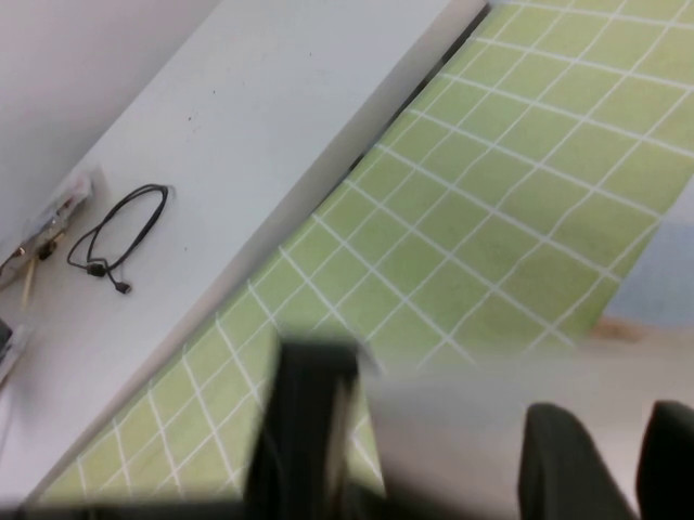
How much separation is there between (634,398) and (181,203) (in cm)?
58.7

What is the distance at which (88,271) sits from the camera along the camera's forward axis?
2.674 ft

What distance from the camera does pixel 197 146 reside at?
2.760 ft

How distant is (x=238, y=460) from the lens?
43.7 cm

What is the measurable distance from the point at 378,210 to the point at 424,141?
0.069 metres

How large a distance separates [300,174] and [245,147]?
144 mm

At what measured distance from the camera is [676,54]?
0.408 metres

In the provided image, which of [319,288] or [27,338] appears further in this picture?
[27,338]

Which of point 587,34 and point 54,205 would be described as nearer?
point 587,34

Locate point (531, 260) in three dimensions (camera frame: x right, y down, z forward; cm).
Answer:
(10.9, -0.8, 38.4)

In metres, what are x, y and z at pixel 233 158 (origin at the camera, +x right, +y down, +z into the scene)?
(-0.126, -0.132, 0.750)

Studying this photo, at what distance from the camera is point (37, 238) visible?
0.997 meters

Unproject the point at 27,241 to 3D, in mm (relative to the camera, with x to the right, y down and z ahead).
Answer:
(-483, -51, 1012)

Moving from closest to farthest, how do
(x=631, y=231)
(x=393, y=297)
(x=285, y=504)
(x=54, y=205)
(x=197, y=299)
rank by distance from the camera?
(x=285, y=504) < (x=631, y=231) < (x=393, y=297) < (x=197, y=299) < (x=54, y=205)

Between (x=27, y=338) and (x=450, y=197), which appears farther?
(x=27, y=338)

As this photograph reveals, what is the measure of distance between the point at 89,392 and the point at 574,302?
479mm

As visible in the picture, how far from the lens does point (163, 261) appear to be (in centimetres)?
70.9

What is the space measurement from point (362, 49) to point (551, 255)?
16.23 inches

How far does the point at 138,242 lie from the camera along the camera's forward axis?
781 mm

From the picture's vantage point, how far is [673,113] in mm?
383

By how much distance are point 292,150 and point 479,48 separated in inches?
8.48

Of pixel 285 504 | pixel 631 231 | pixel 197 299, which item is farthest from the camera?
pixel 197 299

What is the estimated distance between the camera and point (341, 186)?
0.563 metres
